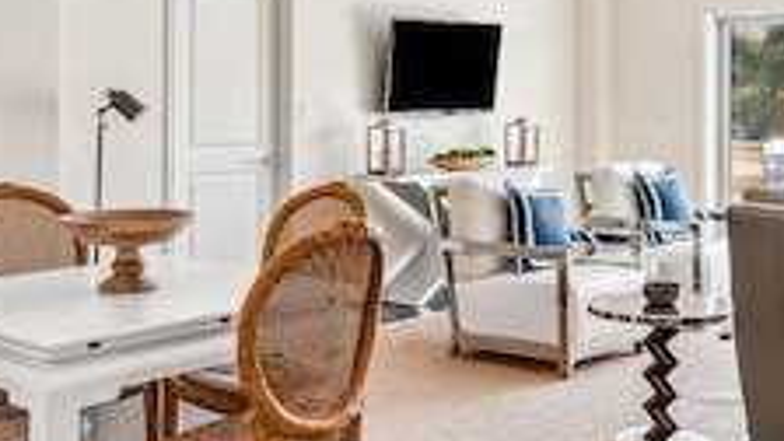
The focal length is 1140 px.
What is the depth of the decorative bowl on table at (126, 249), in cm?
296.1
